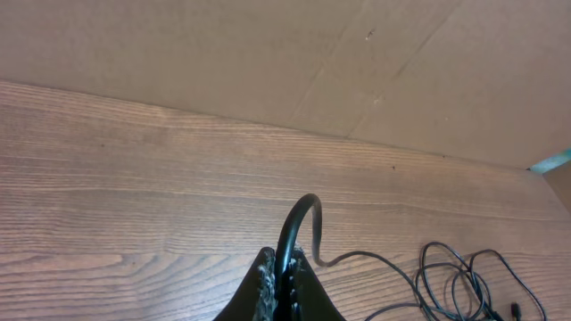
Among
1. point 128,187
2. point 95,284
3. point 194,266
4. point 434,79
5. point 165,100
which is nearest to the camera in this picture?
point 95,284

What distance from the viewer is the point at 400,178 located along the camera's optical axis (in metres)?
0.64

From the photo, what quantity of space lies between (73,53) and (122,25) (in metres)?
0.09

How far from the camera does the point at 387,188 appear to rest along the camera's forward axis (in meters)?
0.60

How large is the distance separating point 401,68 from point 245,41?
27.2cm

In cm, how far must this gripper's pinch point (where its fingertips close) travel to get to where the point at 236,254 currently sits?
33.1

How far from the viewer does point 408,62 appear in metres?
0.50

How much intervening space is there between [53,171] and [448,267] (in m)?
0.66

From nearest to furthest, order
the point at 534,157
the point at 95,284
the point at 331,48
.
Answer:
the point at 95,284
the point at 331,48
the point at 534,157

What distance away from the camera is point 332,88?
1.711 feet

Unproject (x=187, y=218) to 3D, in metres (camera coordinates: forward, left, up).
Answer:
(0.407, 0.139, -0.080)

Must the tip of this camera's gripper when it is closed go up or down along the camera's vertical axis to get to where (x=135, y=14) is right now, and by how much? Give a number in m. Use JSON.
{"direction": "up", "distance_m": 0.224}

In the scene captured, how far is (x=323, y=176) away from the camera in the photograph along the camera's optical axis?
0.55 metres

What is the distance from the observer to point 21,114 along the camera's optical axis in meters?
0.40

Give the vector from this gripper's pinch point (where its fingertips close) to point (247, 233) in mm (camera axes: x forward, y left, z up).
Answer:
(334, 57, -73)

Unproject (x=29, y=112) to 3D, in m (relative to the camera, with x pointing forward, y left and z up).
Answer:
(0.406, 0.363, 0.069)

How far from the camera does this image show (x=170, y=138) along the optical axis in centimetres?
46.9

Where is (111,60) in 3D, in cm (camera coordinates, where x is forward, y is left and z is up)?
(41.9, 25.6, 14.8)

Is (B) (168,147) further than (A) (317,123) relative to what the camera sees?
No

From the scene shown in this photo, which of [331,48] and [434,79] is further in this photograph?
[434,79]

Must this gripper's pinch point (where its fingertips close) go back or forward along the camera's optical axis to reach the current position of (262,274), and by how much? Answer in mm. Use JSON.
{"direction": "back", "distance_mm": 22}

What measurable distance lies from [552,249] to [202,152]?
857 mm

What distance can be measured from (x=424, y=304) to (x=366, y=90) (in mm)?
382

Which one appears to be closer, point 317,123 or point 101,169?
point 101,169

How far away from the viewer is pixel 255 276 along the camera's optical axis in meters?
0.07

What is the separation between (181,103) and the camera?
0.50 meters

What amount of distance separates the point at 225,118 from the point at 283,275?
19.11 inches
